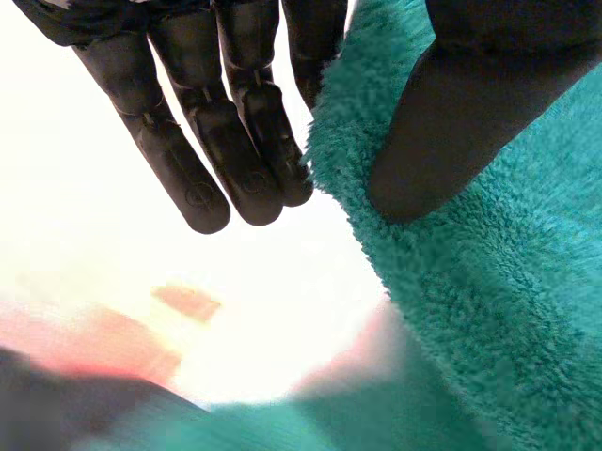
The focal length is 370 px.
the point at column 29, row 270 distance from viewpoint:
46.7 centimetres.
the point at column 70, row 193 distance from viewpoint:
47.4 centimetres.
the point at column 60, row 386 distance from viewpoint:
31.1 centimetres.
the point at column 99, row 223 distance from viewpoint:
49.9 centimetres.
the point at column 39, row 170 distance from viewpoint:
45.2 centimetres.
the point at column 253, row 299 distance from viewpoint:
32.6 centimetres.
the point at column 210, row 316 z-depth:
33.3 centimetres.
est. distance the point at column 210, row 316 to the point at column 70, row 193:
28.8 centimetres.
